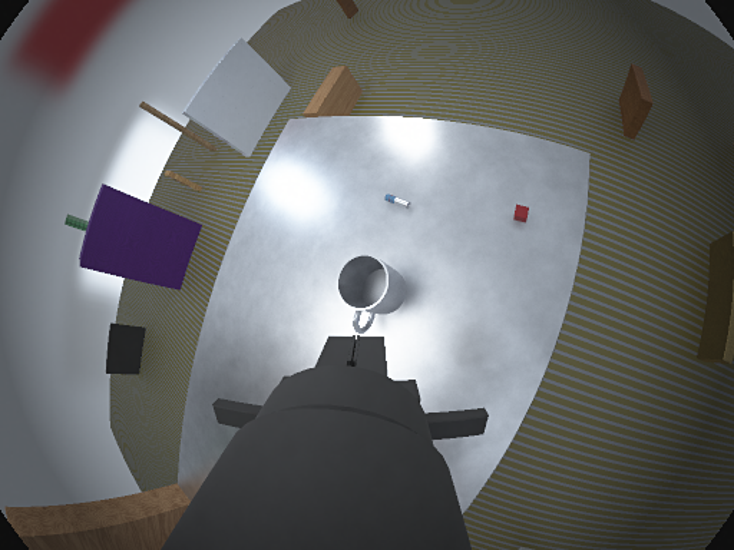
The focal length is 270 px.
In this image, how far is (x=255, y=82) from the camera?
178.2cm

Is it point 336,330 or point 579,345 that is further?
point 579,345

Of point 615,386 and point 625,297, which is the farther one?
point 625,297

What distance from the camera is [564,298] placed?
13.78 inches

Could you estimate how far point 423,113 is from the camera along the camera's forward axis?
57.06 inches

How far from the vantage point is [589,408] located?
80.8 cm

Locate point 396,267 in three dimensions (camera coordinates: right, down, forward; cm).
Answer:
(5.2, -1.4, 47.9)

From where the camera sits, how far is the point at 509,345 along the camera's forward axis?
1.226 feet

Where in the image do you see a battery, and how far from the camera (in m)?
[397, 201], 0.488 m

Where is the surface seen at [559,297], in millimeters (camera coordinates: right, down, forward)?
(306, 35, 354)

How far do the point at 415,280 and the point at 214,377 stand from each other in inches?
23.32

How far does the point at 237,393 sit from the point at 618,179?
1.836m

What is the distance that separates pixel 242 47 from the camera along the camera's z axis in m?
1.510

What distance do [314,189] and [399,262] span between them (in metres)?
0.277

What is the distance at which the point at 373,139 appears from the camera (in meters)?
0.561

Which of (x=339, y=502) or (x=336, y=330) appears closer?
(x=339, y=502)

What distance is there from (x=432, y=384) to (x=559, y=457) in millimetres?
1079

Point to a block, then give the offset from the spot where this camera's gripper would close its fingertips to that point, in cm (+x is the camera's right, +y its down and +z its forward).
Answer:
(521, 214), offset (25.9, -14.5, 23.1)

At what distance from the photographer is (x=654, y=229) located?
31.06 inches

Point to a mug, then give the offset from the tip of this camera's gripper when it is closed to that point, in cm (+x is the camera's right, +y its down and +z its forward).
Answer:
(369, 288), offset (1.0, -2.1, 33.1)
